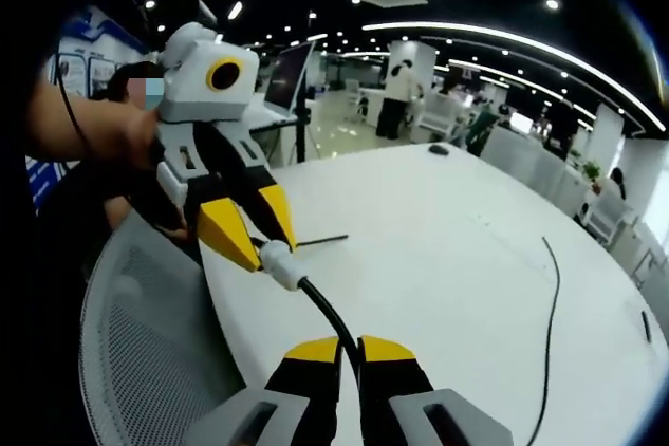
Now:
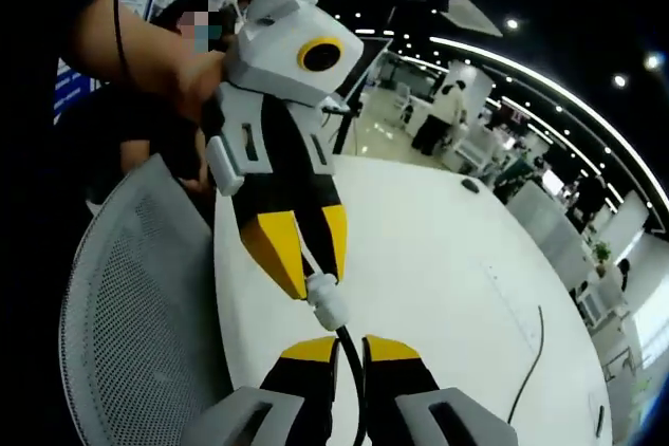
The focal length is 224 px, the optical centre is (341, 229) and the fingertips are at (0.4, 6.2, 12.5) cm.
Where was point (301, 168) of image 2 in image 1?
[235, 166]
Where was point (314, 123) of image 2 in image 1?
[241, 131]
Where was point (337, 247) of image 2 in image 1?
[281, 219]
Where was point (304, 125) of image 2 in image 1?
[232, 135]
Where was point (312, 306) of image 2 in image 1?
[269, 273]
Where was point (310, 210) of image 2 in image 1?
[250, 197]
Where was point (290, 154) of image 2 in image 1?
[223, 159]
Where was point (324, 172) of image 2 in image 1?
[256, 164]
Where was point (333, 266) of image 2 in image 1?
[282, 236]
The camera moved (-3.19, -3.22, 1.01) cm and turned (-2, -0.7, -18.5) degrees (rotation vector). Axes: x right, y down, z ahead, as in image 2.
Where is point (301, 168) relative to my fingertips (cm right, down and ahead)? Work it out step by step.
Match in image 1: (235, 166)
Lens distortion: too large to triangulate
Depth ≈ 13.1 cm
Right of the camera = (x − centre x) × depth ÷ focal length = (301 − 341) × 13.1 ÷ 224 = -2.3 cm
Down from the camera = (y − centre y) × depth ÷ focal length = (168 − 229) × 13.1 ÷ 224 = -3.6 cm
From the fingertips = (right, down, depth) − fingertips = (-2.3, -3.6, 13.1) − (0.4, 6.2, 12.5) = (-2.7, -9.8, 0.6) cm
Between the fingers? no
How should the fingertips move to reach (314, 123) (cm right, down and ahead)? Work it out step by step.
Match in image 1: (241, 131)
Lens distortion: too large to triangulate
Depth ≈ 14.0 cm
Right of the camera ≈ -1.9 cm
Down from the camera ≈ -7.3 cm
From the fingertips = (right, down, depth) − fingertips = (-1.9, -7.3, 14.0) − (0.4, 6.2, 12.5) = (-2.3, -13.5, 1.5) cm
Between the fingers? no
